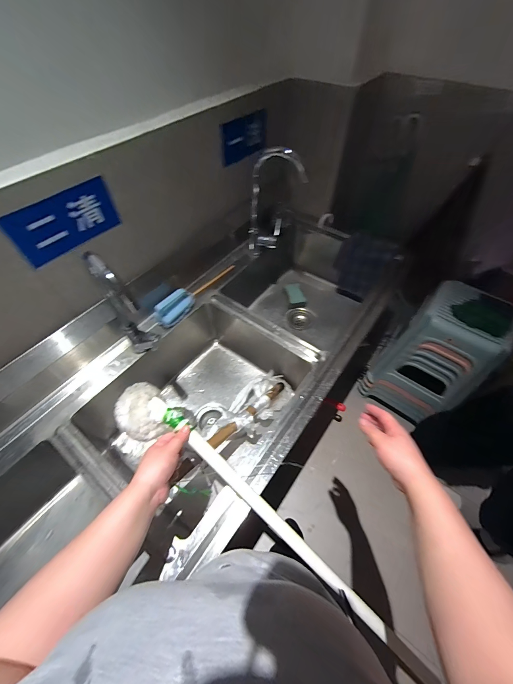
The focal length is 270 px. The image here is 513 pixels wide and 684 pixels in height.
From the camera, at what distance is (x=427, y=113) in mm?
906

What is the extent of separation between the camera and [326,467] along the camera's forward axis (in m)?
1.296

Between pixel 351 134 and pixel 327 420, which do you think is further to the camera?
pixel 327 420

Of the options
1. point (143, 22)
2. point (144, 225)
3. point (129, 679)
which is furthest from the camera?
point (144, 225)

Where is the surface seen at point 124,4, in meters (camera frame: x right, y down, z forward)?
(-0.229, -0.584, 0.473)

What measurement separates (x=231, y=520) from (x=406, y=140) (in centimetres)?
130.2

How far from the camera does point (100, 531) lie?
1.154ft

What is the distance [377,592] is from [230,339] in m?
1.117

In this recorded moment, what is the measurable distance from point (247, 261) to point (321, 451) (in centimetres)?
95.3

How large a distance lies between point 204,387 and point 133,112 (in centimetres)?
76.4

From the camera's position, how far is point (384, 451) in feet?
1.365

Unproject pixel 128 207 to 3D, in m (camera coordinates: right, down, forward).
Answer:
(-0.306, -0.320, 0.650)

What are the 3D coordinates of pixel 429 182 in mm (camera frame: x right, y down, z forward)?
(654, -603, 1035)

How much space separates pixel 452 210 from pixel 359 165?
0.393 m

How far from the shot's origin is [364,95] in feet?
2.823

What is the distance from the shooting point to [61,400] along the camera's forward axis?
27.72 inches

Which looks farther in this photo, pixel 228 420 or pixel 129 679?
pixel 228 420

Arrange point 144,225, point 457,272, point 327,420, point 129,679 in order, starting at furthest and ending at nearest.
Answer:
point 327,420 > point 457,272 > point 144,225 > point 129,679

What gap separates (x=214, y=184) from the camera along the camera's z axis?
33.61 inches

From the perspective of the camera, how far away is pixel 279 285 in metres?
1.224

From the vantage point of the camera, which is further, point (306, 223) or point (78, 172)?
point (306, 223)

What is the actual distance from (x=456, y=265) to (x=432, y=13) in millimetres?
769

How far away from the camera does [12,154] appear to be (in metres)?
0.611
